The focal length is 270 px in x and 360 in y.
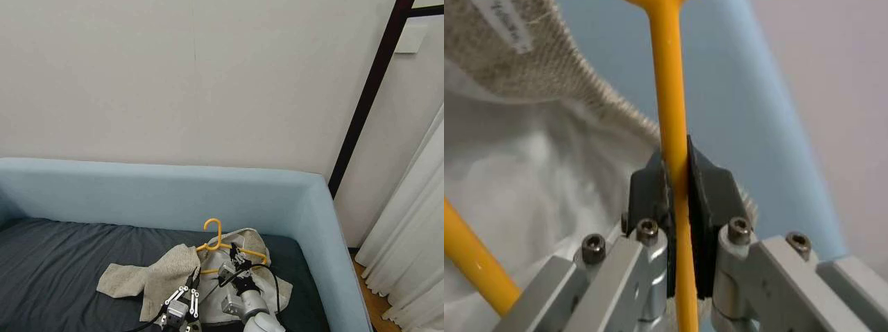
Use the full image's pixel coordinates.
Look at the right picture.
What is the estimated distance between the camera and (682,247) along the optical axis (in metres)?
0.129

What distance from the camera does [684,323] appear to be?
0.136 m

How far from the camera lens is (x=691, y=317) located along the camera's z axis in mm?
136

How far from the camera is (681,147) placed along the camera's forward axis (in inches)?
4.74
